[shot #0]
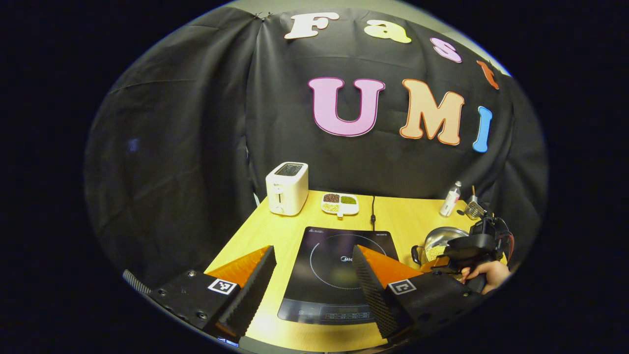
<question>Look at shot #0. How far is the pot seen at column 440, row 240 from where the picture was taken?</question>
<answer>~35.9 cm.</answer>
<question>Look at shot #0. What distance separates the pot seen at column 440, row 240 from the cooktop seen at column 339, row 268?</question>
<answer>~36.5 cm.</answer>
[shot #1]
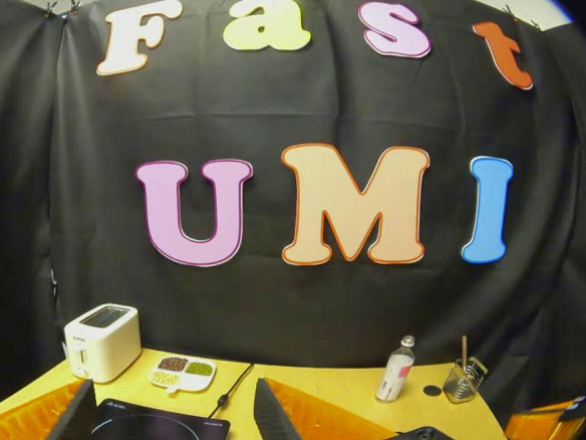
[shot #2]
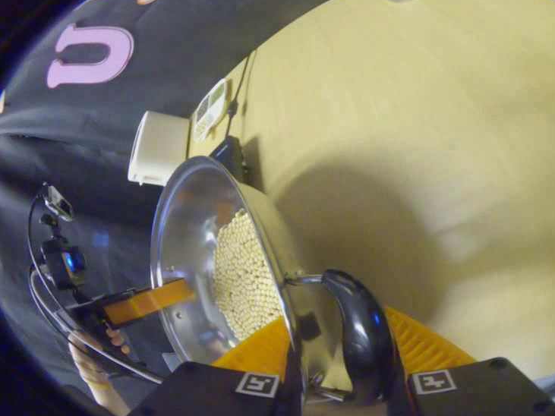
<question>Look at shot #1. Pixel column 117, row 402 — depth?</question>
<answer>~44.7 cm.</answer>
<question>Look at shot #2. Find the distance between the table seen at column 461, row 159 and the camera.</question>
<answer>~17.3 cm.</answer>
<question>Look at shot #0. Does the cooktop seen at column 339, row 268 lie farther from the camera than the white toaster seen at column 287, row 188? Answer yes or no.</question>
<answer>No.</answer>
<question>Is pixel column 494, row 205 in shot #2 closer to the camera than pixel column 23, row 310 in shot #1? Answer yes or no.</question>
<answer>Yes.</answer>
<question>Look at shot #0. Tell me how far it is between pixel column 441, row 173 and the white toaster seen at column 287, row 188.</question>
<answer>~71.1 cm.</answer>
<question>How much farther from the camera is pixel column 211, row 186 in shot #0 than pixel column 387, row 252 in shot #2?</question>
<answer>36.1 cm.</answer>
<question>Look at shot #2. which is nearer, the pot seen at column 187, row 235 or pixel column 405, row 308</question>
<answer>Pixel column 405, row 308.</answer>
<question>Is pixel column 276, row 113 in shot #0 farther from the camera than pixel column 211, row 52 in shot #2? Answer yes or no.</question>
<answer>Yes.</answer>
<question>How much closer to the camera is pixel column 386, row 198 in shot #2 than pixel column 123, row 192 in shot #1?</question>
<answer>51.8 cm.</answer>
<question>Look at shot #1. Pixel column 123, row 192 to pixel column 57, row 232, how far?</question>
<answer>~27.5 cm.</answer>
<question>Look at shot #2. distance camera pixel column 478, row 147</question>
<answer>~16.0 cm.</answer>
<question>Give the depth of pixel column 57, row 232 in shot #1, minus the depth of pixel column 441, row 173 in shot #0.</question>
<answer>17.2 cm.</answer>
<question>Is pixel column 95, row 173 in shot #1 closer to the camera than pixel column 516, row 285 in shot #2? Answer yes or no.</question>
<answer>No.</answer>
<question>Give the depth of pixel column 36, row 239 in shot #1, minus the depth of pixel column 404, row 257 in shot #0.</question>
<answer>37.0 cm.</answer>
